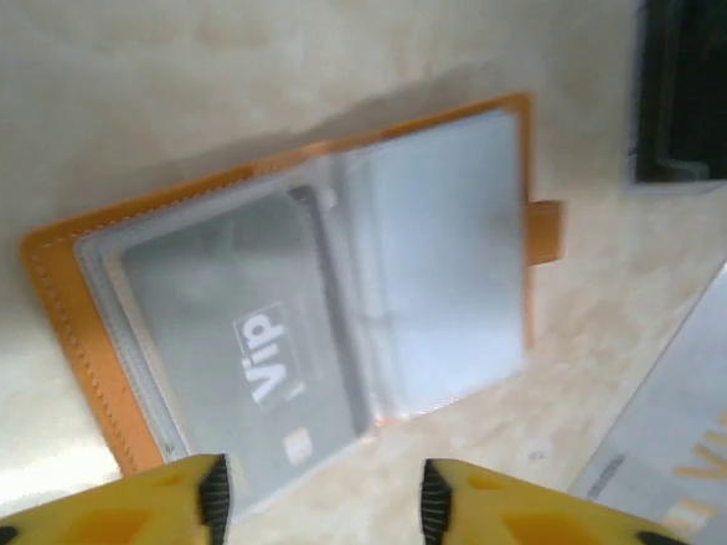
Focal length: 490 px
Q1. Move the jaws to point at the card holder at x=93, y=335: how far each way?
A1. 2.1 inches to the left, 0.6 inches up.

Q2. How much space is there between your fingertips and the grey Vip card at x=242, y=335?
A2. 2.0 inches.

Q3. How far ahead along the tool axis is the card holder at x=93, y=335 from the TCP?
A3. 1.1 inches.

